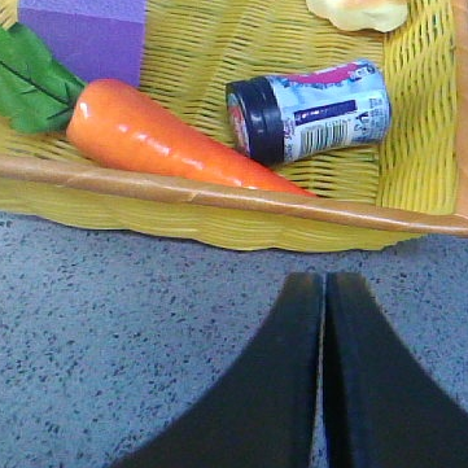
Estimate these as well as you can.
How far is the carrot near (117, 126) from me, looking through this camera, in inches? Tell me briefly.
Measured from the camera, the carrot near (117, 126) is 12.2 in away.
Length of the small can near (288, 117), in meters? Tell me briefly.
Measured along its longest side, the small can near (288, 117) is about 0.083 m.
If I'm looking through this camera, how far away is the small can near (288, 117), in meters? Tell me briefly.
The small can near (288, 117) appears at a camera distance of 0.322 m.
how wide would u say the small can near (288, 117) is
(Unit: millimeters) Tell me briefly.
Edge to edge, the small can near (288, 117) spans 41 mm.
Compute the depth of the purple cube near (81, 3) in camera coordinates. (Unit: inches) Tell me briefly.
From the viewpoint of this photo, the purple cube near (81, 3) is 13.0 in away.
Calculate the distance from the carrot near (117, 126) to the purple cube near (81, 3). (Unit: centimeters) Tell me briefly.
From the carrot near (117, 126) to the purple cube near (81, 3) it is 7.2 cm.
